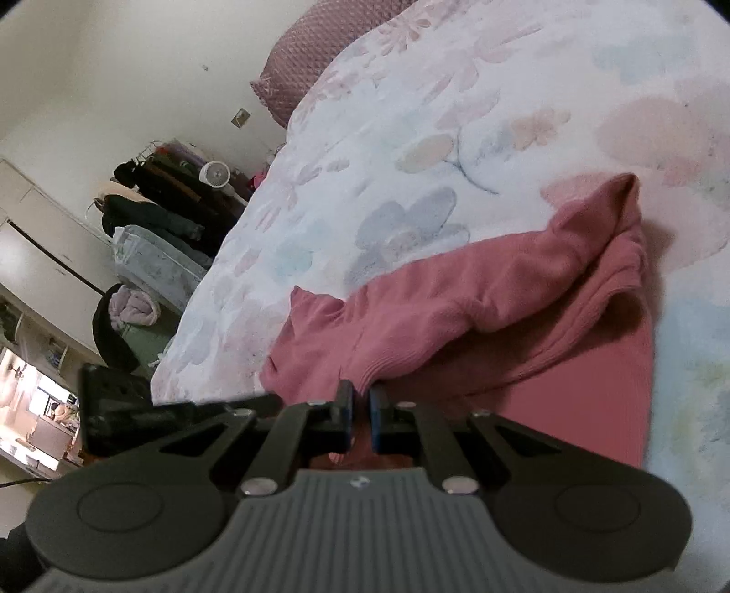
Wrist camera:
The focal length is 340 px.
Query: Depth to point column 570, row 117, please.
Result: around 0.275 meters
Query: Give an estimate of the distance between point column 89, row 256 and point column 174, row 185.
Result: around 0.920 meters
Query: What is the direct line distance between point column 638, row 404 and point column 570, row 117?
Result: around 0.301 meters
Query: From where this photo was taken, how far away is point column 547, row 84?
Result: around 0.331 meters
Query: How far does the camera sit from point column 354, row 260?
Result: around 0.438 meters
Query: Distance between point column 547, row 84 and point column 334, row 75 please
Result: around 1.454 meters
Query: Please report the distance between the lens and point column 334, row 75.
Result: around 1.436 meters
